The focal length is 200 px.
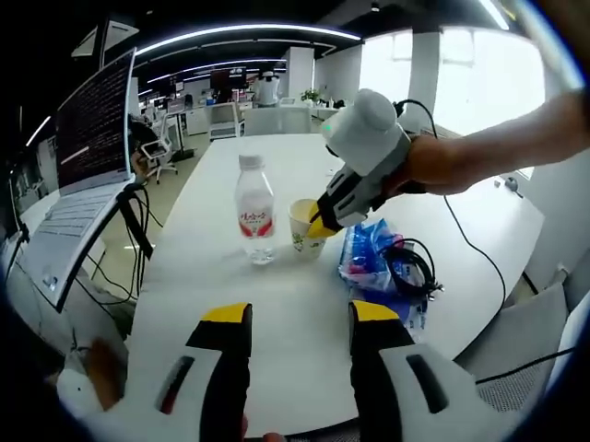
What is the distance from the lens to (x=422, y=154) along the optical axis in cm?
15.1

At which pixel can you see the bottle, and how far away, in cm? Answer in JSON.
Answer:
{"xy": [255, 211], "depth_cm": 24.2}

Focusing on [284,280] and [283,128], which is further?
[283,128]

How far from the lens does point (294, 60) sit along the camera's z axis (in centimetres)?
422.6

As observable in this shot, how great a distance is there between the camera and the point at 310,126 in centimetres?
118.1

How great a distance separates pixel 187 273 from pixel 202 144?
441.3 centimetres

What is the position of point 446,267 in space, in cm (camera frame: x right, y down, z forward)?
(29.3, 9.6, 30.2)

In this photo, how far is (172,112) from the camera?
7.783 feet

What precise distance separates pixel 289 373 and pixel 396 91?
160.79 inches

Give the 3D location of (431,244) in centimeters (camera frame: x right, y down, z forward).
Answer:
(29.0, 5.5, 35.8)

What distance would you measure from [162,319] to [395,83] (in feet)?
13.85

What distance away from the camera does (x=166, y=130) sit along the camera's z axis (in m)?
2.04

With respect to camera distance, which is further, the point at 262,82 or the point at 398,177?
the point at 262,82

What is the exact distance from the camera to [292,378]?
0.550ft

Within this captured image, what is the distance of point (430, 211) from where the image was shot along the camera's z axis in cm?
46.8

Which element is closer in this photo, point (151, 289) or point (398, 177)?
point (398, 177)

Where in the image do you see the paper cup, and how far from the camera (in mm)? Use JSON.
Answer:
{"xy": [305, 230], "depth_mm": 279}

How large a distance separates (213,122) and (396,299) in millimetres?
2856

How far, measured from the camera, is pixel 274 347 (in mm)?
199
